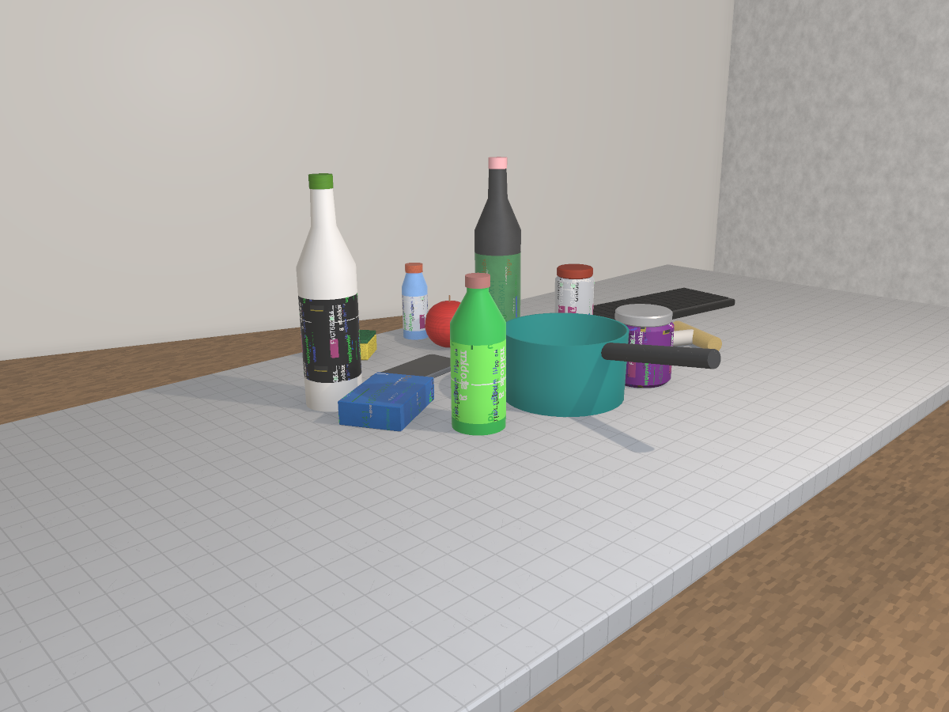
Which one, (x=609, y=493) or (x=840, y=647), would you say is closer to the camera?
(x=609, y=493)

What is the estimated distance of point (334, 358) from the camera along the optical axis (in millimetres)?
1053

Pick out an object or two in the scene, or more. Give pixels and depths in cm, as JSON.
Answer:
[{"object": "box", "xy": [386, 401], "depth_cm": 101.6}, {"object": "pot", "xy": [580, 367], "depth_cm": 102.7}]

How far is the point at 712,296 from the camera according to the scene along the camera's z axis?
161.4 cm

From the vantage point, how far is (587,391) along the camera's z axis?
1039mm

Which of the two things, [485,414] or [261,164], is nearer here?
[485,414]

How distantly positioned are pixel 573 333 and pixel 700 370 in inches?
8.08

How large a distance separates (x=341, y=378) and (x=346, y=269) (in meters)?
0.14

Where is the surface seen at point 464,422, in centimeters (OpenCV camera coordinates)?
(-1.2, 8.0, 99.2)

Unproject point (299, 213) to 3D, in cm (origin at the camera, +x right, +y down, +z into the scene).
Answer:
(-88.6, -72.2, 415.3)

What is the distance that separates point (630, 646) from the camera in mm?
1759

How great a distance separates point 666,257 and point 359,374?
4.31m

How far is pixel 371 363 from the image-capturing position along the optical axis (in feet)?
4.17

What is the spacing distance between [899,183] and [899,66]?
21.46 inches

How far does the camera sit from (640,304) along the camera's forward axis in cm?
118.5

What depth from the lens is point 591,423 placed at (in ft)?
3.37

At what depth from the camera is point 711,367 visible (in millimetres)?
892

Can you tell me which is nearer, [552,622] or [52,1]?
[552,622]
